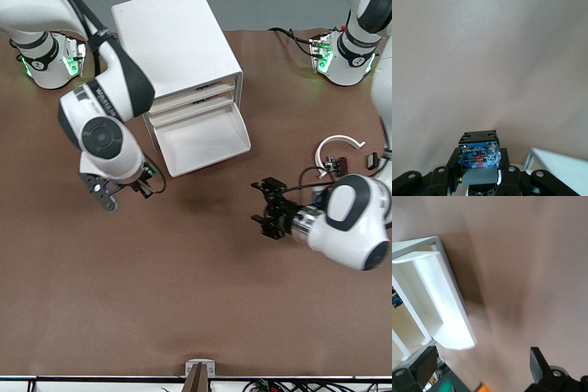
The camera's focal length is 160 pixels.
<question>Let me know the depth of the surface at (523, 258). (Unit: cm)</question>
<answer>28.2 centimetres</answer>
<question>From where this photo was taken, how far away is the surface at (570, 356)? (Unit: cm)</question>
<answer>32.4 centimetres</answer>
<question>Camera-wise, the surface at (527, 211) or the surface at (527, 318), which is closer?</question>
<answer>the surface at (527, 211)</answer>
